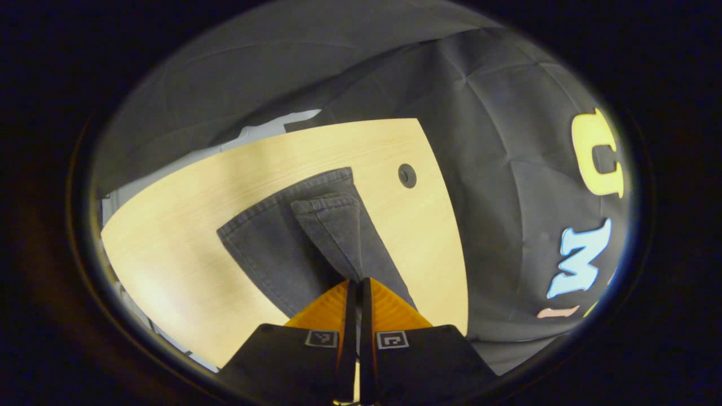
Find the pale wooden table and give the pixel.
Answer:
[185,237]

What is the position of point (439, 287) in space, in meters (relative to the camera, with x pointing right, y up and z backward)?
(0.261, -0.303, -0.496)

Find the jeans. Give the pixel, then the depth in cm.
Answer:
(270, 247), 23.5 cm

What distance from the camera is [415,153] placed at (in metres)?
0.51

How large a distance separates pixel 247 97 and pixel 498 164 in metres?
1.19

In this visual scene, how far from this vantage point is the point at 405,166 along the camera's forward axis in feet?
1.52

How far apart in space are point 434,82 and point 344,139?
2.341 feet

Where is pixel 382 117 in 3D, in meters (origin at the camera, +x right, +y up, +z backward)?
(0.134, 0.620, -0.972)

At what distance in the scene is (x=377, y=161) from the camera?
403 mm

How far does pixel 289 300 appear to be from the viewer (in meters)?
0.24

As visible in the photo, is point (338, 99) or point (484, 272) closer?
point (484, 272)

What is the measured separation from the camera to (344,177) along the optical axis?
0.34 m

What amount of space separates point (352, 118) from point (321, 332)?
4.455 ft

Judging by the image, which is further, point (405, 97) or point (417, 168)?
point (405, 97)

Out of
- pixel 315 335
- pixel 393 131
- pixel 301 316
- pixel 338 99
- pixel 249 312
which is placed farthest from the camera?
pixel 338 99

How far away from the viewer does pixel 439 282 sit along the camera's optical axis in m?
0.50

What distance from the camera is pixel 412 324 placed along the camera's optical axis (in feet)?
0.24

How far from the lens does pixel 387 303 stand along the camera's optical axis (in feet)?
0.32

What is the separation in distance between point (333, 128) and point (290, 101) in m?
0.91
